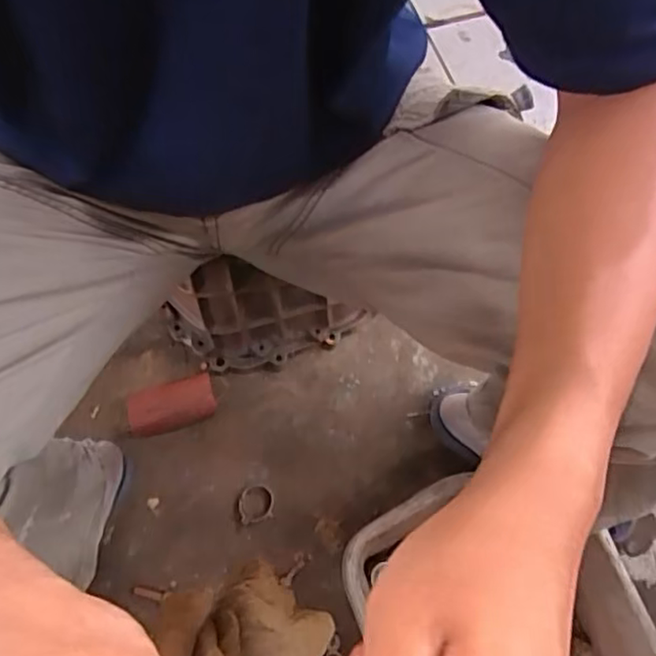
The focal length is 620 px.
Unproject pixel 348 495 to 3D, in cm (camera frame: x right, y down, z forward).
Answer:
(2.4, 19.8, 74.0)

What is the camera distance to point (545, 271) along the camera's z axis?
0.272 m

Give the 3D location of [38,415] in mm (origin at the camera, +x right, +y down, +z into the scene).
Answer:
(-184, 56, 398)

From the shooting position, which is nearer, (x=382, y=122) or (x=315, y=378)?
(x=382, y=122)

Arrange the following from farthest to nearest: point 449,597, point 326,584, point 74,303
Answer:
point 326,584 → point 74,303 → point 449,597

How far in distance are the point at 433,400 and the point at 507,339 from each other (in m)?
0.407

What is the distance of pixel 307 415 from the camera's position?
0.773 meters

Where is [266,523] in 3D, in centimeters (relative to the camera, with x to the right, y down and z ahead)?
(-7.1, 22.6, 72.3)

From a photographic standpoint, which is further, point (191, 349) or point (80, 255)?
point (191, 349)

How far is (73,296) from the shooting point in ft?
1.310

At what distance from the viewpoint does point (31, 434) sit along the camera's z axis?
40.2cm

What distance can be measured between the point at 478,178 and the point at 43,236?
0.882 ft

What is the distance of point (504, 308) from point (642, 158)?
0.115m

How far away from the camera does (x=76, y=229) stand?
40.9cm

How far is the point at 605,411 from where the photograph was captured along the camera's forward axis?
0.234 m

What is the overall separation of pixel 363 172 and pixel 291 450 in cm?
42.5

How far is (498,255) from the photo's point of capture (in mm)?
364

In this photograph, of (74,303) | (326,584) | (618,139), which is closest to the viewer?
(618,139)

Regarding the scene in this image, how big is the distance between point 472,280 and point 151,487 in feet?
1.692

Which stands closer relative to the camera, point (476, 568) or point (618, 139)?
point (476, 568)

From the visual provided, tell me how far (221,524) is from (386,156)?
0.490 m

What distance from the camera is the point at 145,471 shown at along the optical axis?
74.0 cm

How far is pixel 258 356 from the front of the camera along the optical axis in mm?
770
